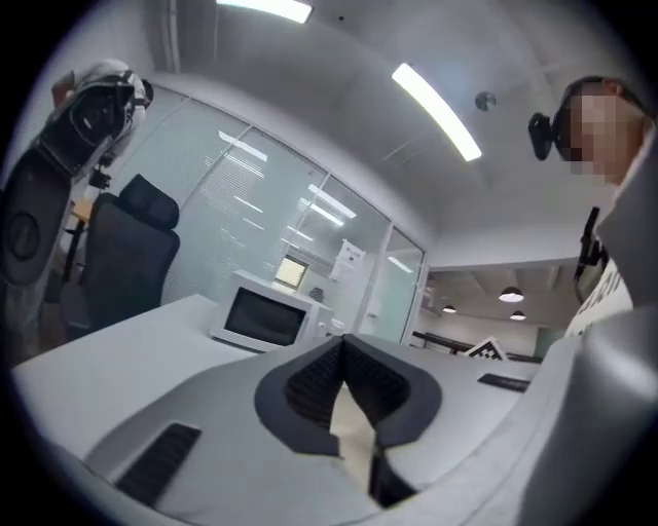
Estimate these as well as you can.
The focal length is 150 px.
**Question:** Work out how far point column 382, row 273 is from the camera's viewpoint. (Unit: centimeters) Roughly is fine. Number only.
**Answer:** 200

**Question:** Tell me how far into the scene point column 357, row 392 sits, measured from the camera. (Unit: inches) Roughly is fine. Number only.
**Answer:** 3

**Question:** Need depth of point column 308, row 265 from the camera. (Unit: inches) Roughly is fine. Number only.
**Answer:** 60

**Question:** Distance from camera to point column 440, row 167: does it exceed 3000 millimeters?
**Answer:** no

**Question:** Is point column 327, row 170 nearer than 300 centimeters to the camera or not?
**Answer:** yes

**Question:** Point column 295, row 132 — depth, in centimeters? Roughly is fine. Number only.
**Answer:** 152

